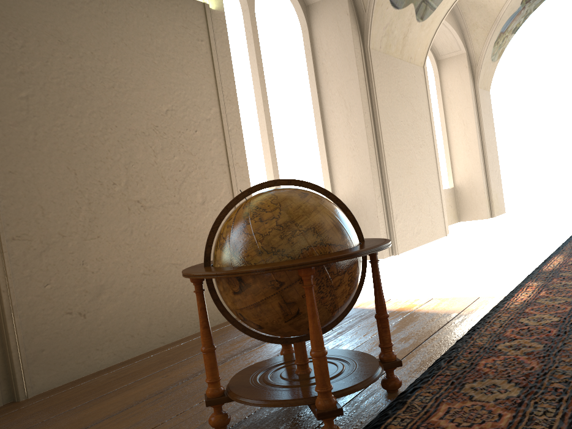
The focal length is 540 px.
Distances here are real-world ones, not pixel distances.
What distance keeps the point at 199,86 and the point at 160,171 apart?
1331 millimetres

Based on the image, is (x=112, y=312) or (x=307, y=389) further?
(x=112, y=312)

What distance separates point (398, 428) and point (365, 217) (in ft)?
26.5

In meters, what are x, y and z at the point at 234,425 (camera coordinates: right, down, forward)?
(-0.31, 1.29, 3.26)

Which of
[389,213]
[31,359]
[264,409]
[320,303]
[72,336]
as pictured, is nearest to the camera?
[320,303]

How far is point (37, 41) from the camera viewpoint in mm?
4995

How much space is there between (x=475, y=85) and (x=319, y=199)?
15.8m

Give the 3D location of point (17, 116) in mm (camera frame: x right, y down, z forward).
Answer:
(-2332, -849, 4754)

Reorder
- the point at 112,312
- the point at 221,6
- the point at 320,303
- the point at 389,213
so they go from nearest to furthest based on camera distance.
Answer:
the point at 320,303, the point at 112,312, the point at 221,6, the point at 389,213

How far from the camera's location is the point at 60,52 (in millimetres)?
5186

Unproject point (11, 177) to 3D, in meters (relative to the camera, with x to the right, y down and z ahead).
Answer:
(-2.33, -0.31, 4.64)

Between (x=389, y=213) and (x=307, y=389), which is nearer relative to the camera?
(x=307, y=389)

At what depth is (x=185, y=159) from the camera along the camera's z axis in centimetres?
637

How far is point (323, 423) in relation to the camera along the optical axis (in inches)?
122

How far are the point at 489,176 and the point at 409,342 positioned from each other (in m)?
14.2

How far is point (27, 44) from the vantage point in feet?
16.1

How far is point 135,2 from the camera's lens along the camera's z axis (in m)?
6.02

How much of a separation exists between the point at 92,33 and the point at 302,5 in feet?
20.8

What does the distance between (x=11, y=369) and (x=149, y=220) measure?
6.52 feet

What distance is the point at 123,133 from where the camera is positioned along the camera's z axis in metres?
5.67

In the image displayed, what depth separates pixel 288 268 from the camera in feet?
8.86

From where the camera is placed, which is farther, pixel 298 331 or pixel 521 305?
pixel 521 305

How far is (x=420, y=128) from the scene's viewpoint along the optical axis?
12.8 meters
